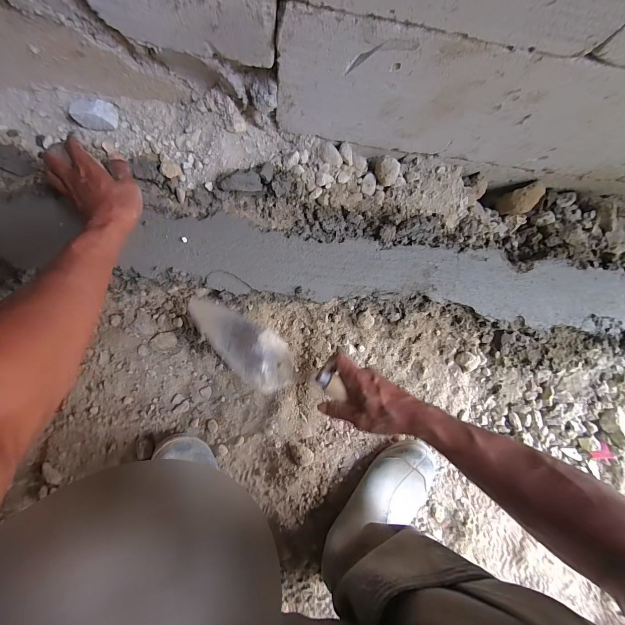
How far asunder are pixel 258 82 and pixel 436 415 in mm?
455

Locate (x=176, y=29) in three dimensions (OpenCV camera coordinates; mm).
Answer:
(-135, -281, 302)

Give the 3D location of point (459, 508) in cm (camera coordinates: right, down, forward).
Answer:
(27.3, 36.5, 56.6)

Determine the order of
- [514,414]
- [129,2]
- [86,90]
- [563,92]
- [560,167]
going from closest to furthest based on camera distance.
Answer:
[129,2] → [563,92] → [86,90] → [560,167] → [514,414]

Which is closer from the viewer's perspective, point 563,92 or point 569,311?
point 563,92

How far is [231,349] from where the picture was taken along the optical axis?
0.388m

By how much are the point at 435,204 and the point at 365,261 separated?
6.09 inches

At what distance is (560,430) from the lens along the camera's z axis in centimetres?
59.4

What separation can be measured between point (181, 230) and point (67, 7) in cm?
24.2

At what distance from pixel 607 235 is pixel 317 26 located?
65.0cm

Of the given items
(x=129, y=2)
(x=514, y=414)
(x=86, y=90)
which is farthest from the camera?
(x=514, y=414)

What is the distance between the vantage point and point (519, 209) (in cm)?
56.3

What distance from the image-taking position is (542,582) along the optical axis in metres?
0.579

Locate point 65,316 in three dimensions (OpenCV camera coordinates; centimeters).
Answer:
(-21.7, 0.4, 26.6)

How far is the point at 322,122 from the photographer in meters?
0.434

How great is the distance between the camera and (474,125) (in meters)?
0.418

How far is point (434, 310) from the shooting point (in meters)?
0.529

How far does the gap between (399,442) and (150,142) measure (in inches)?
24.16

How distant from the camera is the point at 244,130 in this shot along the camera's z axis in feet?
1.453

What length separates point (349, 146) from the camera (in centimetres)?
47.2

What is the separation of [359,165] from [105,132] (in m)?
0.374

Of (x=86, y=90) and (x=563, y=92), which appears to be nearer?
(x=563, y=92)

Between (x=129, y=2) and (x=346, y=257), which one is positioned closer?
(x=129, y=2)
